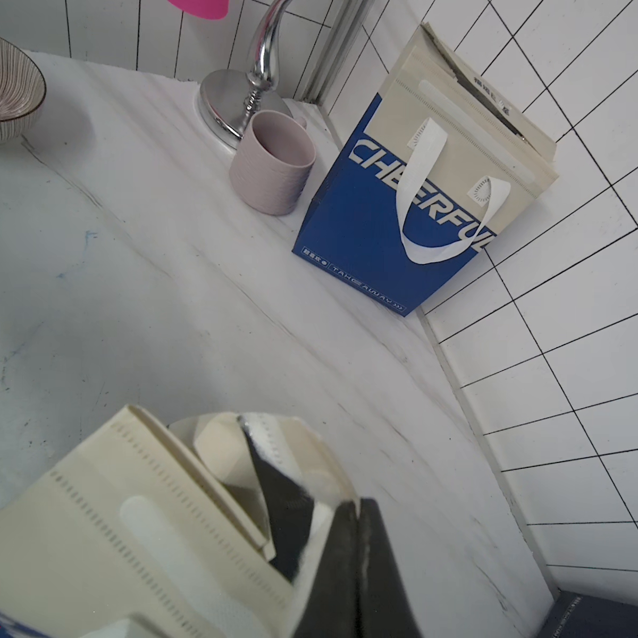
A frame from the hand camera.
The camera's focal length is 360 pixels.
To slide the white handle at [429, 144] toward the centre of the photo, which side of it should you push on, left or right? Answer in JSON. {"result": "right"}
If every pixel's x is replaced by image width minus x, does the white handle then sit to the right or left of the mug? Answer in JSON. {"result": "left"}
